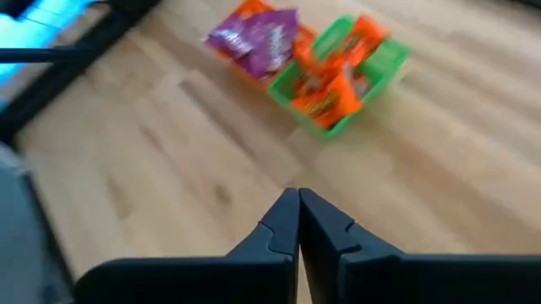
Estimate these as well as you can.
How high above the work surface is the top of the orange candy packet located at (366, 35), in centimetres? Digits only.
6.7
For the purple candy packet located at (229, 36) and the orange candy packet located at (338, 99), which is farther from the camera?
purple candy packet
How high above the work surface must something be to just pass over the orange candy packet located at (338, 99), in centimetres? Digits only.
6.6
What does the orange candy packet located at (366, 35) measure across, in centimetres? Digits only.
5.2
